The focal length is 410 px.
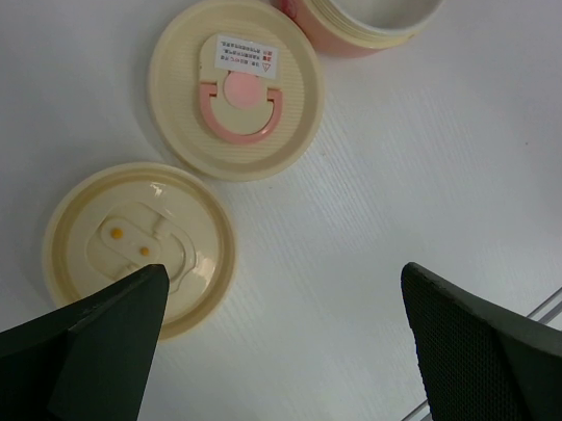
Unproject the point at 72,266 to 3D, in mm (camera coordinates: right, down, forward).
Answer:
(-127, 34, 244)

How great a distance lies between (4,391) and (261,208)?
0.230m

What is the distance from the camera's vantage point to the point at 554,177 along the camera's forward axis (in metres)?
0.390

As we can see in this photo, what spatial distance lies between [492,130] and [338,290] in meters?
0.197

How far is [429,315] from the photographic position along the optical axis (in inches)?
4.75

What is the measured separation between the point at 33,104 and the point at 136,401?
194 mm

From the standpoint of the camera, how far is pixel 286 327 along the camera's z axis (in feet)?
1.004

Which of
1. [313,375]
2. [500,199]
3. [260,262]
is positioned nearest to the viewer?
[260,262]

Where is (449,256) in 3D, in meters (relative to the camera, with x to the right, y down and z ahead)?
(0.147, 0.040, 0.354)

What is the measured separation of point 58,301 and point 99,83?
0.133 m

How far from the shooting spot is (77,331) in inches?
3.41

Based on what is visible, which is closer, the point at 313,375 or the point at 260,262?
the point at 260,262

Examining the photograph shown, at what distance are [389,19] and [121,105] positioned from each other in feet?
0.627

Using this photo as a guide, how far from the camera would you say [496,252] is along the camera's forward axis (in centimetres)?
37.3

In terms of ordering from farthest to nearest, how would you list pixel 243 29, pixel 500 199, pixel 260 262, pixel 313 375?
pixel 500 199
pixel 313 375
pixel 260 262
pixel 243 29

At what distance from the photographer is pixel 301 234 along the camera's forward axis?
0.994ft

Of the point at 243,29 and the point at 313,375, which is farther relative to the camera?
the point at 313,375

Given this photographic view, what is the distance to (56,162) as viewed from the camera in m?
0.242

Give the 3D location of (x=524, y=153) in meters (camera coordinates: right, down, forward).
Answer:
(0.223, -0.052, 0.373)

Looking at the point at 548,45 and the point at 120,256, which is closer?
the point at 120,256

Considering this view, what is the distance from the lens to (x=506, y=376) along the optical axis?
0.257 ft

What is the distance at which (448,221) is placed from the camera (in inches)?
13.76

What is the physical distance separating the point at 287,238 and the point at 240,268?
4.1 cm
